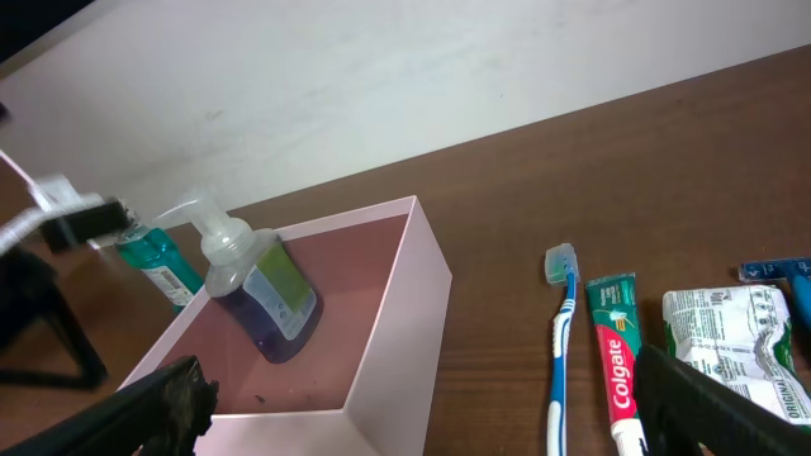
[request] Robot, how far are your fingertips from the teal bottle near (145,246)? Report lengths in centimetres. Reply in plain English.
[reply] roughly 41.7 centimetres
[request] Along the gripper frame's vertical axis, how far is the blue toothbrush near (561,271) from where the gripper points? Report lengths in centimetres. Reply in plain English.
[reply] It's 9.3 centimetres down.
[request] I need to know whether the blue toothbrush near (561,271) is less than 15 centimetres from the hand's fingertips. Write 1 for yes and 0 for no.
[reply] 0
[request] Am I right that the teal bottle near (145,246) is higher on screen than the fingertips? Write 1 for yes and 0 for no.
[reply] 1.
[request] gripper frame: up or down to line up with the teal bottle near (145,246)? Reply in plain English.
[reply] You'd move down.
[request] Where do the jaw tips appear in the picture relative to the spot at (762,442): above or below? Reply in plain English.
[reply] The jaw tips appear above the spot at (762,442) in the picture.
